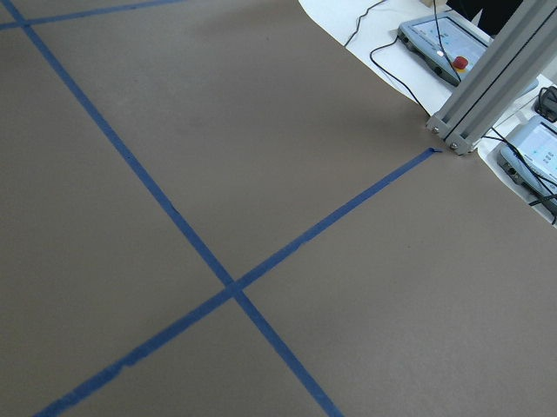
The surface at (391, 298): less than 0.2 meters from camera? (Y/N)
N.

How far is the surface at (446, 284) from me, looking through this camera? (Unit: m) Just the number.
0.414

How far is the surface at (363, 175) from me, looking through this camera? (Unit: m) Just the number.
0.475

